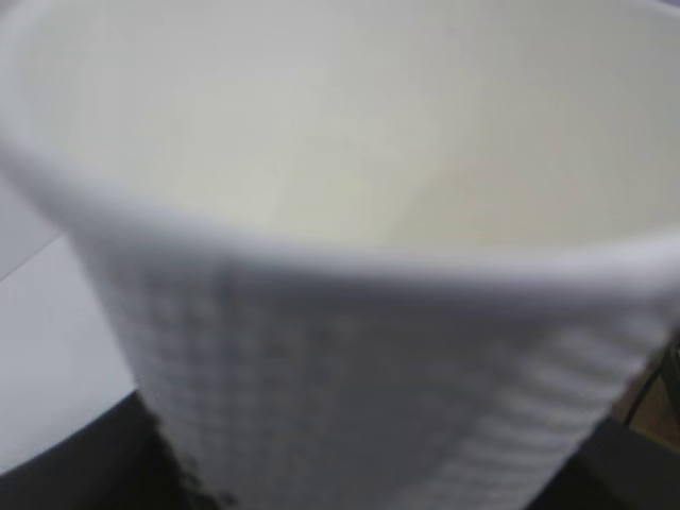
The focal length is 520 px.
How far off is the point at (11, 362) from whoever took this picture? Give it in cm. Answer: 48.4 cm, roughly.
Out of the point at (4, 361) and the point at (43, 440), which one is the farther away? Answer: The point at (4, 361), I'd say.
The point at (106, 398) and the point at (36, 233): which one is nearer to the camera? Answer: the point at (106, 398)
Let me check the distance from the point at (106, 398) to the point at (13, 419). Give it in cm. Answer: My estimate is 7.3 cm.
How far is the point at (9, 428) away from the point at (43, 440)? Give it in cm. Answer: Estimated: 3.5 cm.
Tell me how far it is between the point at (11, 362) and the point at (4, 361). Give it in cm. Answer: It's about 0.7 cm.
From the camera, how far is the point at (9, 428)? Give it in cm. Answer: I'd estimate 42.4 cm.
